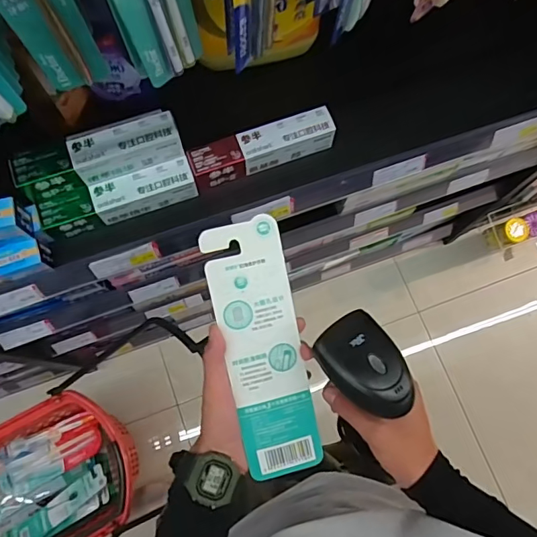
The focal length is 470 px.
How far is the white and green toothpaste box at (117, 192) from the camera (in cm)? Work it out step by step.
Edges: (44, 223), (193, 175)
True size ≈ 23.1 cm
Size in the image = √((193 - 44)² + (223 - 175)²) = 157 px
Distance = focal length · true size / size in the image = 470 · 23.1 / 157 = 69.2 cm
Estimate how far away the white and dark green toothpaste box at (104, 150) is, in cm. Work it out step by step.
Edges: (11, 173), (176, 124)
True size ≈ 24.0 cm
Size in the image = √((176 - 11)² + (173 - 124)²) = 172 px
Distance = focal length · true size / size in the image = 470 · 24.0 / 172 = 65.6 cm
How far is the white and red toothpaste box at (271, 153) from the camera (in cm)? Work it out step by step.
Edges: (192, 172), (335, 124)
True size ≈ 23.1 cm
Size in the image = √((335 - 192)² + (172 - 124)²) = 151 px
Distance = focal length · true size / size in the image = 470 · 23.1 / 151 = 71.9 cm
